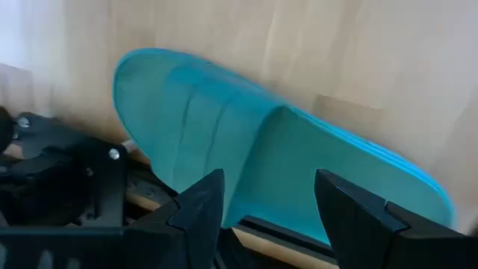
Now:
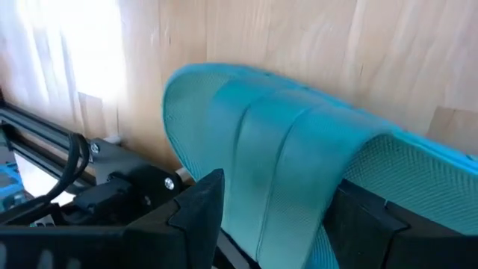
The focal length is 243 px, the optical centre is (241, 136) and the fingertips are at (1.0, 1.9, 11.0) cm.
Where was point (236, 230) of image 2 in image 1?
[180, 186]
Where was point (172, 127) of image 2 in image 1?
[121, 102]
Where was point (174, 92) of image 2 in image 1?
[125, 71]
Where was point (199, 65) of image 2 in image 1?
[150, 50]
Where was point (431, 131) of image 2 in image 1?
[314, 110]
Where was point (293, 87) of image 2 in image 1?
[227, 75]
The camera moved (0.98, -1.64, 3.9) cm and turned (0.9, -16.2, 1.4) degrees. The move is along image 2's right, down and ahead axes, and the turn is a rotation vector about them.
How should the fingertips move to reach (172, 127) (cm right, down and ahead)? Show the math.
In image 1: (121, 102)
Lens distortion: small
With the camera's turn undone = (121, 102) rotated by (-0.9, 16.2, -1.4) degrees = (197, 111)
Parallax in x = 197 − 172 = 25 px
Pixels from centre = 197 − 241 = -44 px
Depth = (focal length × move right − pixels from centre × move ahead) / parallax = (243 × 0.98 − (-44) × 3.9) / 25 = (238.14 − (-171.6)) / 25 = 409.74 / 25 = 16.4 cm
Right of the camera = (x − centre x) × depth / focal length = (172 − 241) × 16.4 / 243 = -4.7 cm
Down from the camera = (y − centre y) × depth / focal length = (127 − 136) × 16.4 / 243 = -0.6 cm
From the fingertips = (right, down, depth) − fingertips = (-4.7, -0.6, 16.4) − (1.0, 1.9, 11.0) = (-5.7, -2.5, 5.4) cm
Between the fingers? no
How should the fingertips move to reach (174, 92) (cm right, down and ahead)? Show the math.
In image 1: (125, 71)
Lens distortion: small
With the camera's turn undone = (125, 71) rotated by (-0.9, 16.2, -1.4) degrees = (200, 82)
Parallax in x = 200 − 174 = 26 px
Pixels from centre = 200 − 241 = -41 px
Depth = (focal length × move right − pixels from centre × move ahead) / parallax = (243 × 0.98 − (-41) × 3.9) / 26 = (238.14 − (-159.9)) / 26 = 398.04 / 26 = 15.3 cm
Right of the camera = (x − centre x) × depth / focal length = (174 − 241) × 15.3 / 243 = -4.2 cm
Down from the camera = (y − centre y) × depth / focal length = (92 − 136) × 15.3 / 243 = -2.8 cm
From the fingertips = (right, down, depth) − fingertips = (-4.2, -2.8, 15.3) − (1.0, 1.9, 11.0) = (-5.2, -4.7, 4.3) cm
Between the fingers? no
